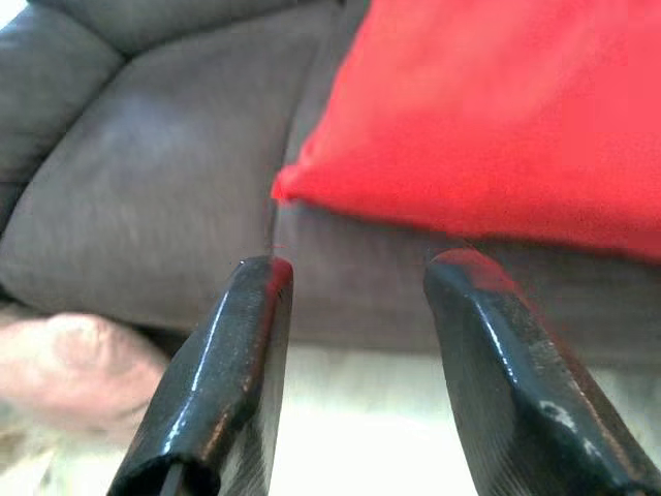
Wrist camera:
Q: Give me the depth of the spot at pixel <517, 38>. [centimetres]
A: 27.8 cm
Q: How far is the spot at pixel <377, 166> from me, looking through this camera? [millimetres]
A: 312 mm
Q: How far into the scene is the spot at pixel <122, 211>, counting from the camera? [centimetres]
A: 54.1 cm
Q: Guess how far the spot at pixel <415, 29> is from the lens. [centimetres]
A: 31.8 cm
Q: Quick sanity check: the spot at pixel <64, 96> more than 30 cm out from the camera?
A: yes
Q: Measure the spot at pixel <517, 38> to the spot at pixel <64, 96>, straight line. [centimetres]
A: 85.0 cm
